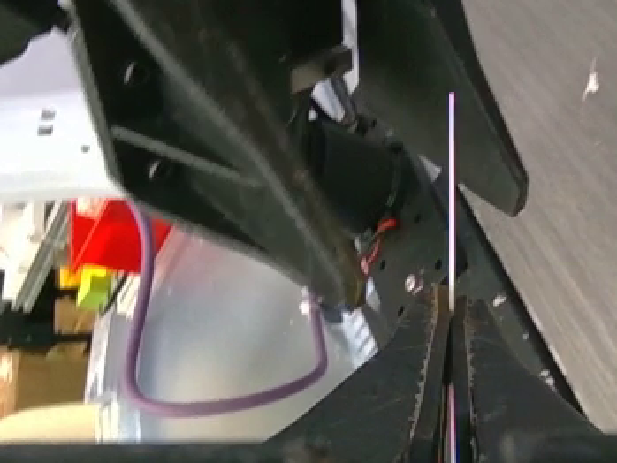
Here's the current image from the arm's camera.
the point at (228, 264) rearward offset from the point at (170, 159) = 19.7 inches
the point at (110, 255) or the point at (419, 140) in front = The point at (419, 140)
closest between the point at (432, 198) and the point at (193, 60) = The point at (193, 60)
